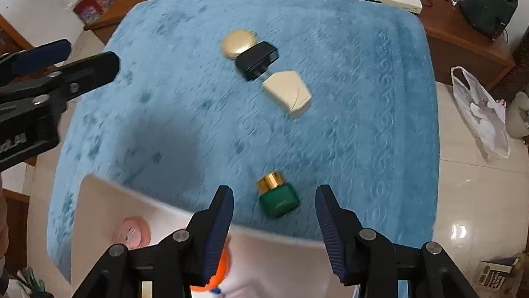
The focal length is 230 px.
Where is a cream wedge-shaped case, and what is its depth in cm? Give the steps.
Position in the image: (288, 93)
Edge pixels: (276, 100), (301, 79)
Apparent span = sqrt((301 - 276)**2 + (100 - 79)**2) = 33 px
Actual span ~ 4.0 cm
Distance = focal length * actual span / apparent span = 230 * 4.0 / 33 = 27.9 cm
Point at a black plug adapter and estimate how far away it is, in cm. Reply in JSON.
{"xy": [256, 60], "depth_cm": 29.4}
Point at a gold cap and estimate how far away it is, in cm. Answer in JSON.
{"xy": [272, 181], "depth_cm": 23.4}
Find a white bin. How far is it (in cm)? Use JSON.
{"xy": [98, 196], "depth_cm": 22.3}
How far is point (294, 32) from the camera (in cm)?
33.1
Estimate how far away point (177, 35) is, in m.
0.366
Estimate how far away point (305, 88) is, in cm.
27.0
